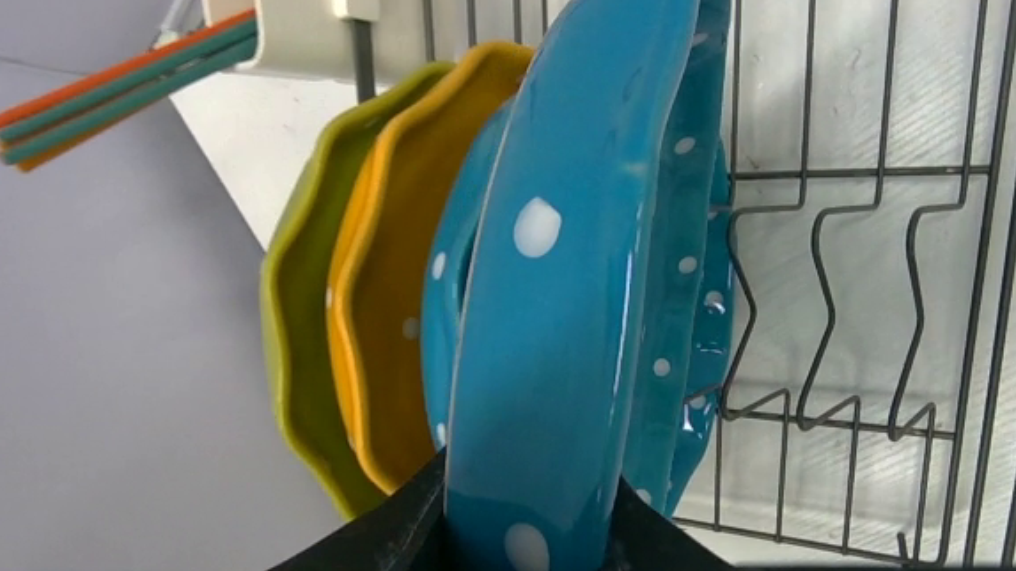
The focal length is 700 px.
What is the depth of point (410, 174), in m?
0.209
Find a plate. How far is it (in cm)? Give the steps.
Position in the image: (406, 178)
Opposite edges: (356, 458), (454, 68)
Size in the image = √((454 − 356)² + (458 − 68)²) = 402 px
Physical size ≈ 12.5 cm
Depth = focal length × physical size ÷ size in the image = 700 × 12.5 ÷ 402 = 21.8 cm
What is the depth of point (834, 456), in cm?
33.2
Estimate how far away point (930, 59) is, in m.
0.279
